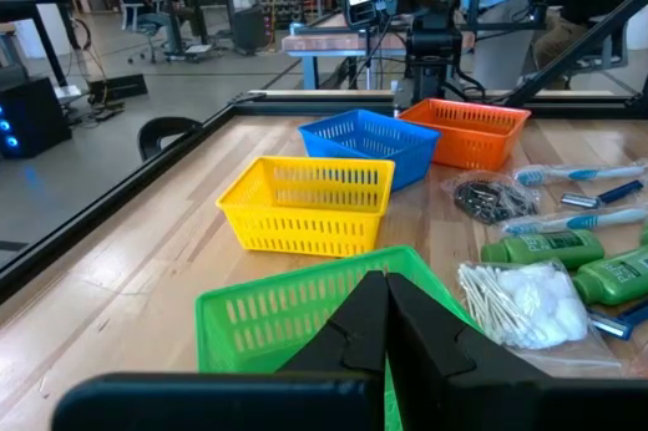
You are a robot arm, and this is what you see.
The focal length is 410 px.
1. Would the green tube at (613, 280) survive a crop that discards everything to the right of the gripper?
No
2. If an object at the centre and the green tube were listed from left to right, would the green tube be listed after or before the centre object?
After
